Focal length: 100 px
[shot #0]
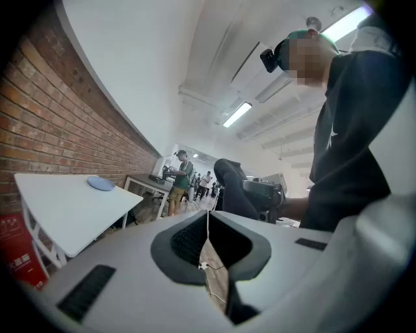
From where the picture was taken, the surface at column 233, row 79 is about 1.42 metres away.
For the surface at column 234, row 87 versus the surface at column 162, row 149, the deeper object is the surface at column 162, row 149.
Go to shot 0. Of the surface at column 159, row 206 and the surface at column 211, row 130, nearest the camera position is the surface at column 159, row 206.
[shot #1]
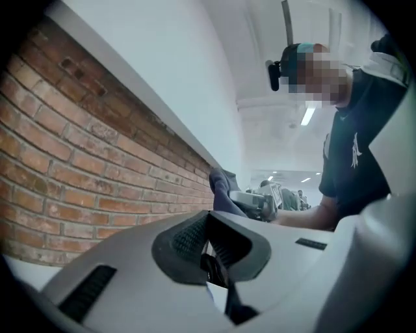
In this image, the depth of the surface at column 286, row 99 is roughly 1.27 metres.
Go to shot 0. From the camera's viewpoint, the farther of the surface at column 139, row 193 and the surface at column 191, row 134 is the surface at column 191, row 134.
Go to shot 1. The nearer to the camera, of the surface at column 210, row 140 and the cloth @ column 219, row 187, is the cloth @ column 219, row 187.
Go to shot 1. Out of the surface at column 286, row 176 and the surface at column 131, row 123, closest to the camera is the surface at column 131, row 123.
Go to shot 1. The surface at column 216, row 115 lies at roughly 0.78 metres from the camera.
